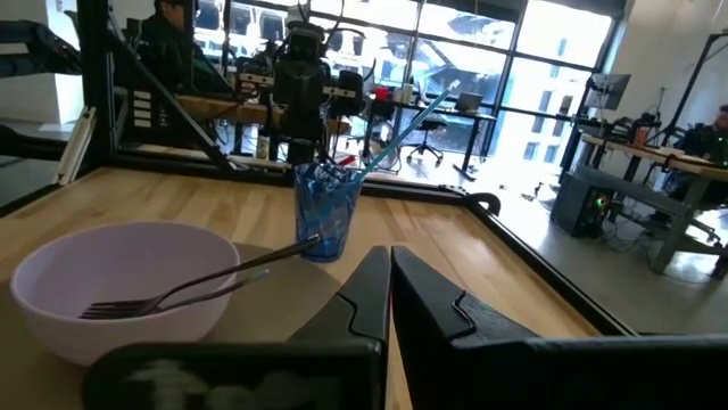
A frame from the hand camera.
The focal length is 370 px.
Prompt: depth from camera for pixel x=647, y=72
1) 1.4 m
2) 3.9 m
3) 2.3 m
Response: 2

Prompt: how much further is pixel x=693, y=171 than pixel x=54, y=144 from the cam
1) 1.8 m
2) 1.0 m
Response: 1

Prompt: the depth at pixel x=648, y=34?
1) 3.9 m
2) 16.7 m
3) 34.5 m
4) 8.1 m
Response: 1

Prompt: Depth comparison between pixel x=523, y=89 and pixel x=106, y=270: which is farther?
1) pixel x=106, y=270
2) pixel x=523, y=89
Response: 2

